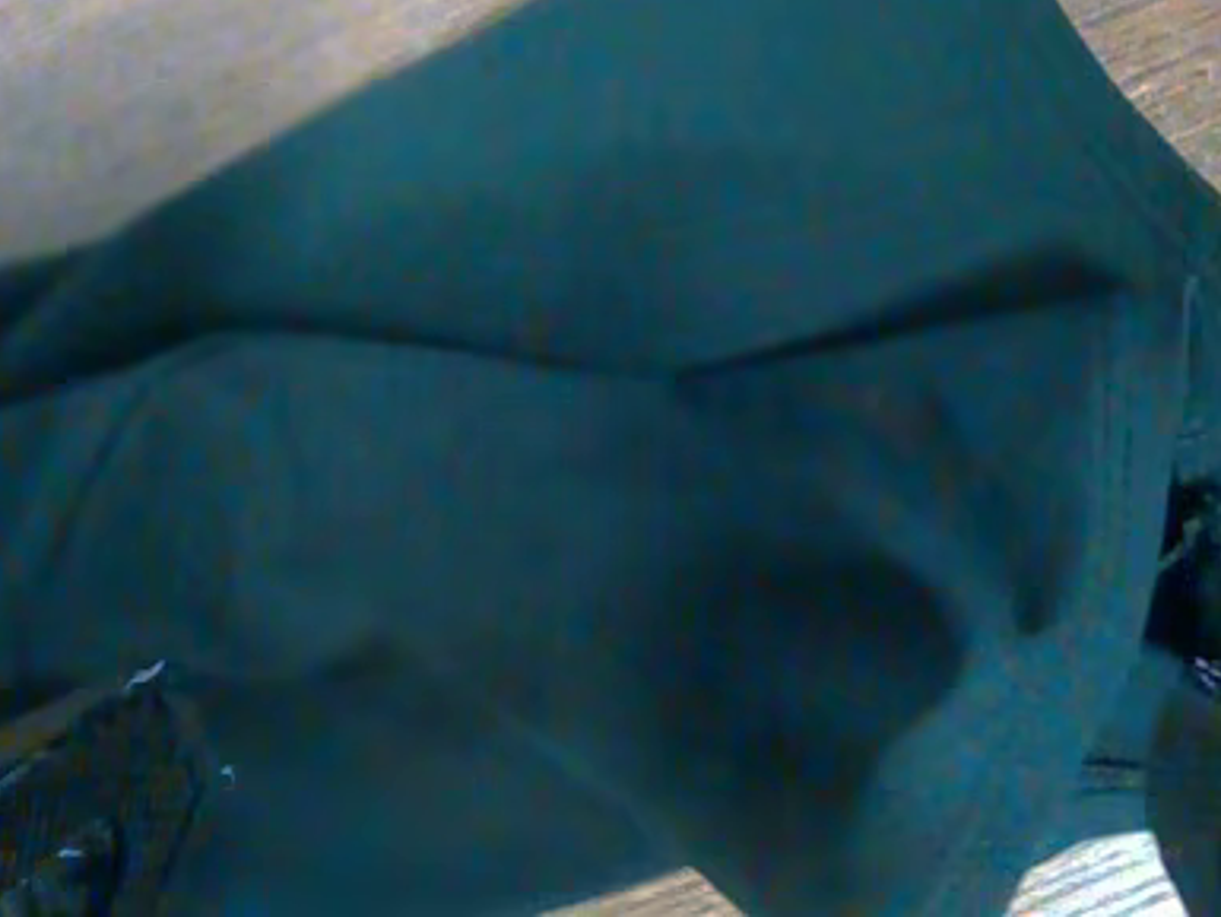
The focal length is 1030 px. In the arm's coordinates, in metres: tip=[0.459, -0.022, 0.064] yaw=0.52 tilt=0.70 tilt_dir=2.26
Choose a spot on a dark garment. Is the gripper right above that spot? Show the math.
Dark garment: pixel (629, 436)
Going straight down, the gripper lands at: (728, 680)
Gap right in the image ≈ -0.017 m
Gap up in the image ≈ 0.039 m
Image right, in the arm's axes = (cos(yaw), sin(yaw)) = (cos(0.52), sin(0.52)) = (0.868, 0.497)
Image up, in the arm's axes = (-sin(yaw), cos(yaw)) = (-0.497, 0.868)
Move = gap right × image right + gap up × image up = -0.017 × (0.868, 0.497) + 0.039 × (-0.497, 0.868) = (-0.034, 0.025) m
Goal = tip + move = (0.459, -0.022) + (-0.034, 0.025) = (0.425, 0.003) m
Distance to move = √((-0.034)² + 0.025²) = 0.042 m
Lined up (within 0.02 m)? 0.042 ≥ 0.02, so no
